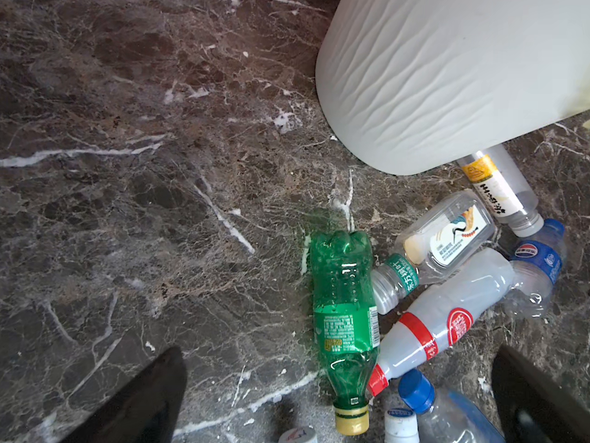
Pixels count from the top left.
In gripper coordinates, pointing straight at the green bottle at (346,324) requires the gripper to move down.
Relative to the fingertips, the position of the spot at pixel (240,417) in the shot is lower.
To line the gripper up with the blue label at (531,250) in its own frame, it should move 260 millimetres right and 168 millimetres down.
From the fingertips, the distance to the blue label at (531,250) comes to 407 millimetres.
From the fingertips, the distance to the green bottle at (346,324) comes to 186 millimetres.
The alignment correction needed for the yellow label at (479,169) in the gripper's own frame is 197 millimetres right and 83 millimetres down.
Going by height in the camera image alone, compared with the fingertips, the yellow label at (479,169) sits higher.
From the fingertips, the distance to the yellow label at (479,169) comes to 384 millimetres.
